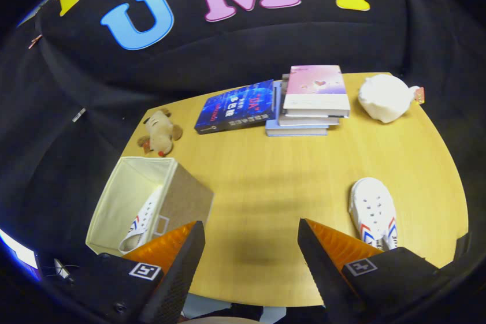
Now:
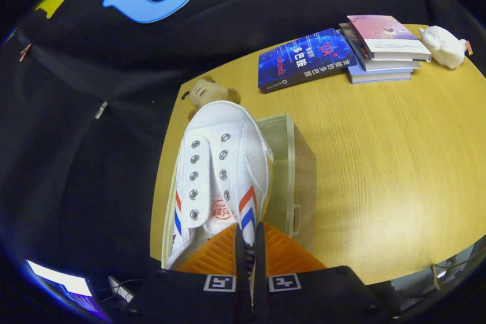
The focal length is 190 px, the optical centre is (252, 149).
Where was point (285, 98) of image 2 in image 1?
[211, 142]
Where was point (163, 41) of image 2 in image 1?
[139, 68]
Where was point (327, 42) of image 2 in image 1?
[259, 94]
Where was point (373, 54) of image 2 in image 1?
[286, 110]
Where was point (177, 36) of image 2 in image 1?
[151, 67]
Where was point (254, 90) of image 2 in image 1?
[193, 130]
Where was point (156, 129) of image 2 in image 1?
[119, 143]
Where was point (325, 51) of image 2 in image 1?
[252, 103]
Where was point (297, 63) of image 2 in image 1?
[227, 113]
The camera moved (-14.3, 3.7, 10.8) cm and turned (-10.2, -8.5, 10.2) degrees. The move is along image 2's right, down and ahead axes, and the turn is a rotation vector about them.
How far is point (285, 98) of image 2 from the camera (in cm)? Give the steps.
Match in image 1: (211, 142)
Lens distortion: too large to triangulate
Depth ≈ 47.5 cm
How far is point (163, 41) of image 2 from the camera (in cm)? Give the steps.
Match in image 1: (139, 68)
Lens distortion: too large to triangulate
Depth ≈ 58.8 cm
